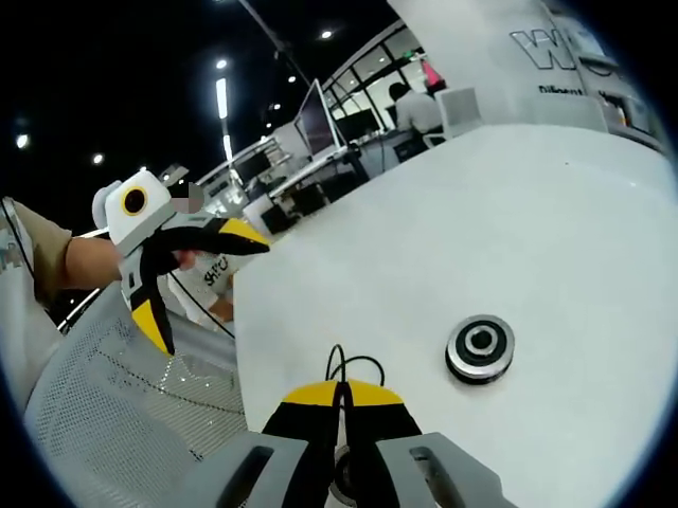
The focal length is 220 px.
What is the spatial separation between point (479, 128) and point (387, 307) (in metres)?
1.004

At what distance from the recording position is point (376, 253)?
0.888ft

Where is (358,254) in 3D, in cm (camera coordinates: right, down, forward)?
(2.2, -2.0, 28.7)

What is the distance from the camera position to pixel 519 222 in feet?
0.605

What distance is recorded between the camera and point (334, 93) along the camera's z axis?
11.137 feet

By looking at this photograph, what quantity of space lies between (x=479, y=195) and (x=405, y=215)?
4.68 inches

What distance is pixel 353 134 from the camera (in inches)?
84.26

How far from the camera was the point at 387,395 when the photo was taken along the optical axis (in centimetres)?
8.4

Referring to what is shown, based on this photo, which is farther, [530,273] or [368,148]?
[368,148]

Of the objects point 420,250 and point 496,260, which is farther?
point 420,250

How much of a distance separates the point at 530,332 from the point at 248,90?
3899 millimetres

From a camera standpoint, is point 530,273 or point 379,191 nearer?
point 530,273

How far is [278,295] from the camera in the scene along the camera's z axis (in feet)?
0.981

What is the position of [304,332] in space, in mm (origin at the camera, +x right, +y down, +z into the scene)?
(-36, 62, 214)

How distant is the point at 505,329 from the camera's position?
101mm

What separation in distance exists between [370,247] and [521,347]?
8.53 inches

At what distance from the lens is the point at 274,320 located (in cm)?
25.5
